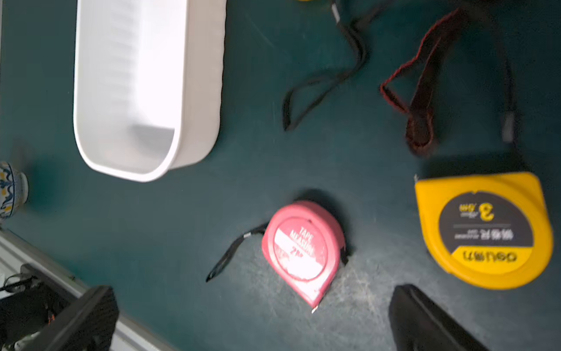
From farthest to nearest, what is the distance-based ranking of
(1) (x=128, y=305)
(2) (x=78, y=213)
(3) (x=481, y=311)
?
(2) (x=78, y=213) → (1) (x=128, y=305) → (3) (x=481, y=311)

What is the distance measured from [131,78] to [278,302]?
28.1 cm

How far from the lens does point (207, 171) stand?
29.3cm

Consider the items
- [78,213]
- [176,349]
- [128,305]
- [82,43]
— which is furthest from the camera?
[78,213]

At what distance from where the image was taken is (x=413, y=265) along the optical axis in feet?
0.713

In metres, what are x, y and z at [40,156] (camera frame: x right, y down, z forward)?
(-0.414, -0.030, 0.460)

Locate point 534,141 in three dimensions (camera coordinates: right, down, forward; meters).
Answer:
(0.141, -0.019, 0.184)

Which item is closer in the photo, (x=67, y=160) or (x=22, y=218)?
(x=67, y=160)

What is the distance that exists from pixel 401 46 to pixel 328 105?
0.201 ft

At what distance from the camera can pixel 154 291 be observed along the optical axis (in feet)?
1.112

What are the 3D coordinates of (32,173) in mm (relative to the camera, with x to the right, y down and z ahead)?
(-440, -2, 476)

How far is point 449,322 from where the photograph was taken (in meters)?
0.088

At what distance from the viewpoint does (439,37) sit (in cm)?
19.6

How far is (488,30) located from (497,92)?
0.116ft

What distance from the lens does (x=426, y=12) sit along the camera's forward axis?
0.656 feet

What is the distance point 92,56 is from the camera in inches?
11.31

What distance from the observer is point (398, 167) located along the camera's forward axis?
0.216 meters

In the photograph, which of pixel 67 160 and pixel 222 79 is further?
pixel 67 160

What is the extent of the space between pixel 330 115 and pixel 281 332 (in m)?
0.173

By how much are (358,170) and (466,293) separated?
0.092 m

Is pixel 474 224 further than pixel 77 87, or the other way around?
pixel 77 87

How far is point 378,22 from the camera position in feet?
0.697

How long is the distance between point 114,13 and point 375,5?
0.273m
